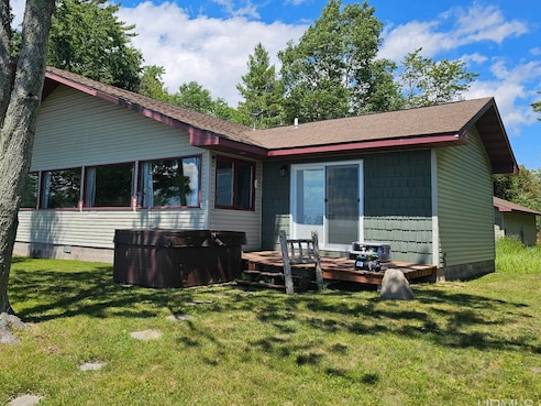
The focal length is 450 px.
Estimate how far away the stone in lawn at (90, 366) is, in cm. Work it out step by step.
Edge pixels: (78, 367), (106, 364)
Physical span ~ 21.2 cm
Span in pixels = sqrt((106 - 78)**2 + (367 - 364)**2) = 28 px
Depth = focal length * physical span / span in pixels = 450 * 21.2 / 28 = 340.7 cm
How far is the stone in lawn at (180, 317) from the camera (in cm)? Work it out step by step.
Edge pixels: (166, 316), (190, 317)
Physical span ~ 27.2 cm
Span in pixels = sqrt((190 - 166)**2 + (317 - 316)**2) = 24 px
Depth = focal length * physical span / span in pixels = 450 * 27.2 / 24 = 510.0 cm
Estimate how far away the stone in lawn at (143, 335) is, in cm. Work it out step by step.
Edge pixels: (130, 336), (161, 333)
Physical span ~ 30.6 cm
Span in pixels = sqrt((161 - 130)**2 + (336 - 333)**2) = 31 px
Depth = focal length * physical span / span in pixels = 450 * 30.6 / 31 = 444.2 cm
